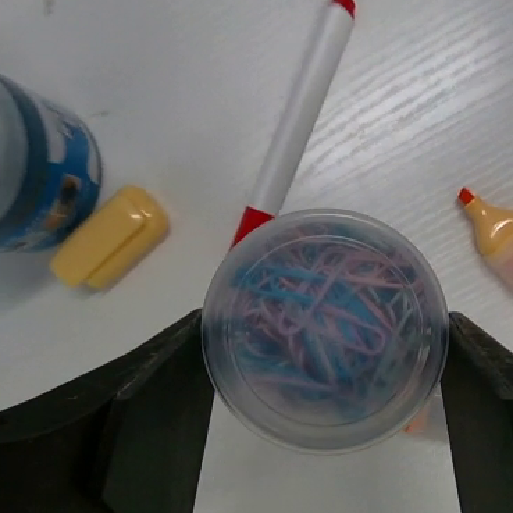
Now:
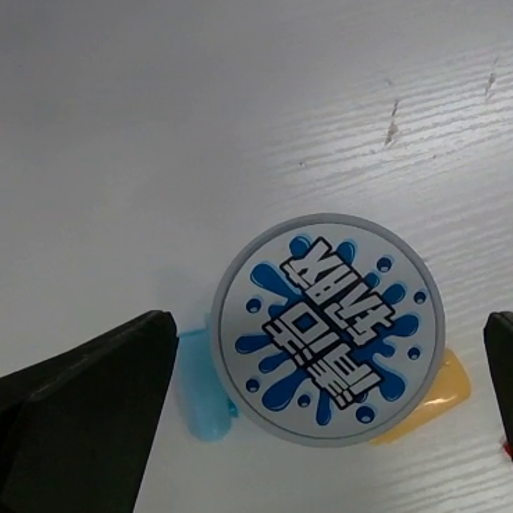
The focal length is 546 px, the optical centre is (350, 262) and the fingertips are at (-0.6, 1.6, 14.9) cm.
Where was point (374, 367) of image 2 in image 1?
out of view
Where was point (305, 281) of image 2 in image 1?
out of view
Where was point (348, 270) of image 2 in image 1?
out of view
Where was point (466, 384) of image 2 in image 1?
[163, 219]
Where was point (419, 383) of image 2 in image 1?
out of view
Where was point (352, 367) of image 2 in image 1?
out of view
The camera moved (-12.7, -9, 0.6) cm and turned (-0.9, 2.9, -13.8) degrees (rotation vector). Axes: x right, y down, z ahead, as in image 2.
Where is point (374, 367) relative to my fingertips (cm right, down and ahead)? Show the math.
Same point in image 1: out of view, so can't triangulate
Depth by eye: about 14.6 cm
Right of the camera = (x - centre x) * depth / focal length = (374 - 350) * 14.6 / 546 = 0.6 cm
Down from the camera = (y - centre y) * depth / focal length = (367 - 262) * 14.6 / 546 = 2.8 cm
Offset = (right, down, depth) - fingertips = (0.6, 2.8, 14.6) - (-0.6, 1.6, 14.9) = (1.2, 1.2, -0.3) cm
Would the fingertips close on that exact spot? yes
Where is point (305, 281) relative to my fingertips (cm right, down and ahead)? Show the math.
Same point in image 1: out of view, so can't triangulate
Depth by eye: about 14.4 cm
Right of the camera = (x - centre x) * depth / focal length = (305 - 350) * 14.4 / 546 = -1.2 cm
Down from the camera = (y - centre y) * depth / focal length = (281 - 262) * 14.4 / 546 = 0.5 cm
Offset = (right, down, depth) - fingertips = (-1.2, 0.5, 14.4) - (-0.6, 1.6, 14.9) = (-0.6, -1.1, -0.5) cm
Would the fingertips close on that exact spot? maybe
